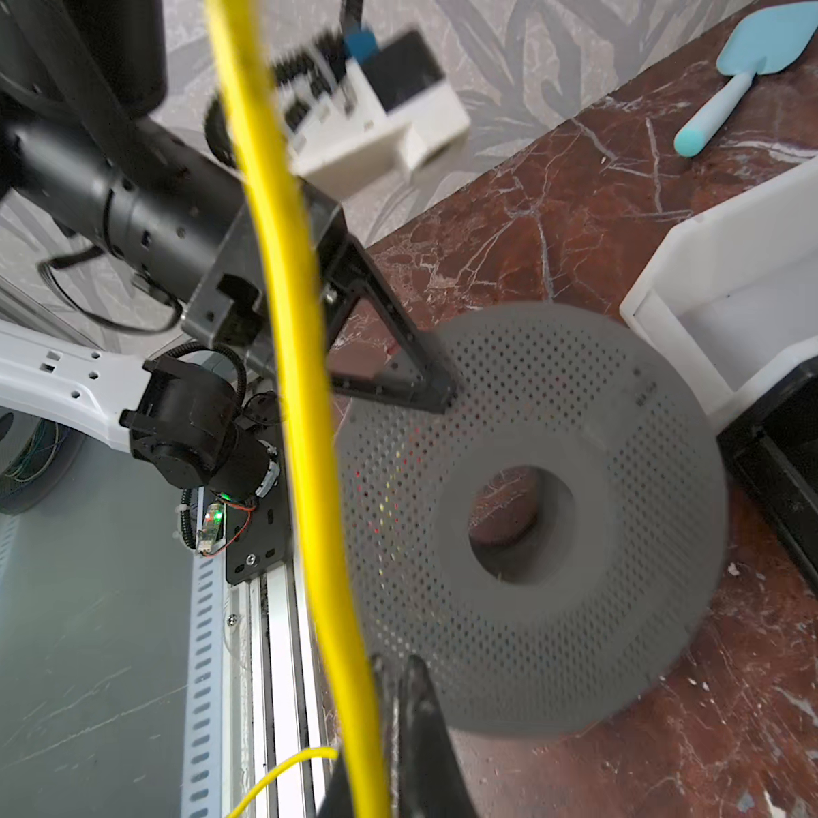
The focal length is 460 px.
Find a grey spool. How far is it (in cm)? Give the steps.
Pixel: (544, 645)
Edges: (511, 304), (560, 732)
Size in the image = √((560 − 511)² + (732 − 304)²) = 431 px
True size ≈ 18.6 cm
Distance = focal length × true size ÷ size in the image = 460 × 18.6 ÷ 431 = 19.9 cm
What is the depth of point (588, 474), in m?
0.215
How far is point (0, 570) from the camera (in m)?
0.625
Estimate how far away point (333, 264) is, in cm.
18.5
